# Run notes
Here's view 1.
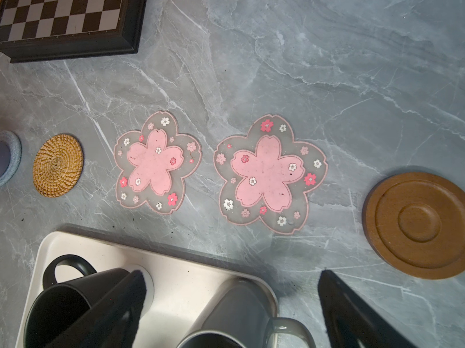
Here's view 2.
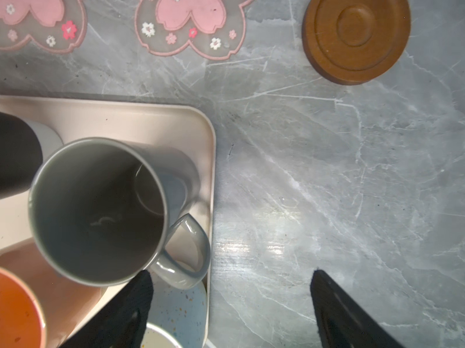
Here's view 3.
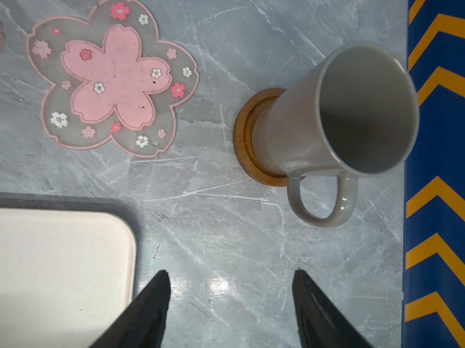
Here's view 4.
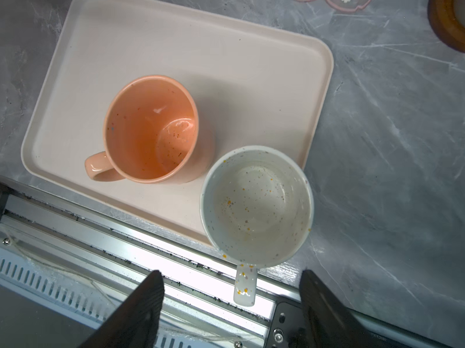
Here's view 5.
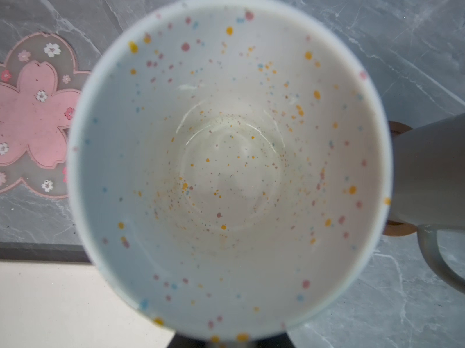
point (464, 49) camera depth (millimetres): 230
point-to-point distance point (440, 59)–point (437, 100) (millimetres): 48
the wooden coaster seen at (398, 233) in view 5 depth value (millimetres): 195
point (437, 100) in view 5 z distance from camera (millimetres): 221
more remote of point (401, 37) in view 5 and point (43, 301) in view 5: point (401, 37) in view 5
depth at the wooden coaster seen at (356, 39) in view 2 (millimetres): 206
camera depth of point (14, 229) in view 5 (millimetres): 178
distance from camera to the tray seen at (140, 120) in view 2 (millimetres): 216
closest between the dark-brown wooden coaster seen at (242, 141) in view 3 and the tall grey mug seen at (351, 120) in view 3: tall grey mug
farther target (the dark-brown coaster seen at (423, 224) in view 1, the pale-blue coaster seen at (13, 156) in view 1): pale-blue coaster
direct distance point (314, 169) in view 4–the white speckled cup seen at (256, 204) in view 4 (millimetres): 85
